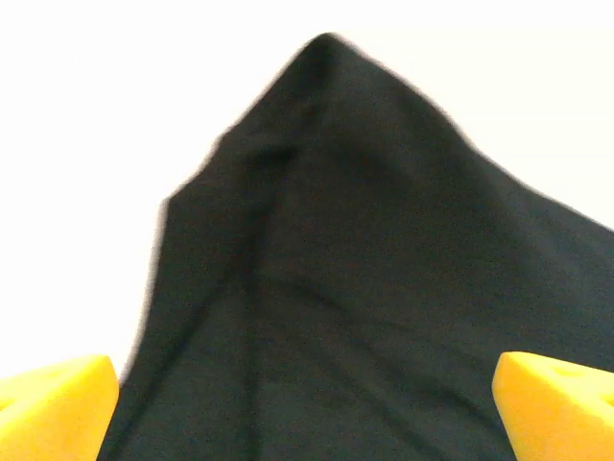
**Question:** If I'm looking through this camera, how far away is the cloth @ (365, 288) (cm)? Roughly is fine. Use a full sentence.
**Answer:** The depth of the cloth @ (365, 288) is 16 cm.

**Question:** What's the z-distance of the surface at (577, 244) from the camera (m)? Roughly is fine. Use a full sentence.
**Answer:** The distance between the lens and the surface at (577, 244) is 0.18 m.

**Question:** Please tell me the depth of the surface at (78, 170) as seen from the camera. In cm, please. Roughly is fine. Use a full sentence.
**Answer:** The camera is separated from the surface at (78, 170) by 15 cm.

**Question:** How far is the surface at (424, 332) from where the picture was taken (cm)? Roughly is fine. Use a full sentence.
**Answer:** The depth of the surface at (424, 332) is 16 cm.

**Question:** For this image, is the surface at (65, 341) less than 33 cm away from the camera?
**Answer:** yep

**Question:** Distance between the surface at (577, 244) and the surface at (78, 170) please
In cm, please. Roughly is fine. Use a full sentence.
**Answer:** The distance from the surface at (577, 244) to the surface at (78, 170) is 23 cm.

